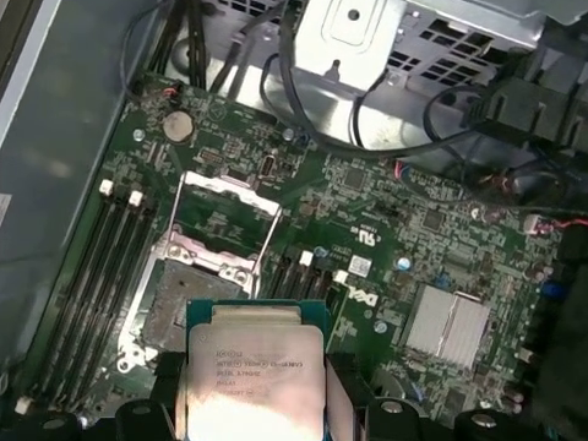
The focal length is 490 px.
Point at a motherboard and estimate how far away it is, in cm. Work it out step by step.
Pixel: (214, 202)
Endpoints: (76, 230), (510, 388)
Span in pixels = √((510 − 76)² + (388 − 230)²) = 462 px
Actual span ≈ 30.3 cm
Distance = focal length × actual span / span in pixels = 490 × 30.3 / 462 = 32.1 cm
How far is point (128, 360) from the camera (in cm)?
31.8
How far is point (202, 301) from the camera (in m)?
0.163
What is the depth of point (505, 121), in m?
0.251
